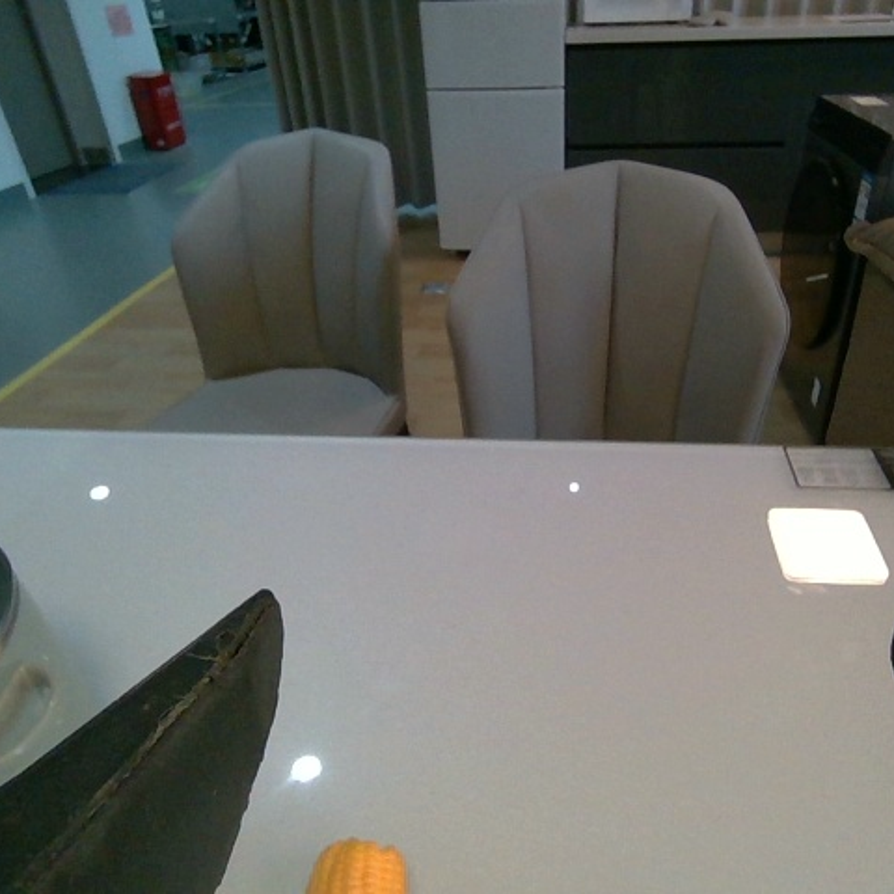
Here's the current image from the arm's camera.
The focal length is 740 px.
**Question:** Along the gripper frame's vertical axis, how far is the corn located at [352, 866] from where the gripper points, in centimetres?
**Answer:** 29.8 cm down

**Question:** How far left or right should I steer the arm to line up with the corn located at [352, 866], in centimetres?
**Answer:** 9.6 cm to the left

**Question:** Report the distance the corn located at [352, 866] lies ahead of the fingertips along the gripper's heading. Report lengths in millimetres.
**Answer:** approximately 143 mm

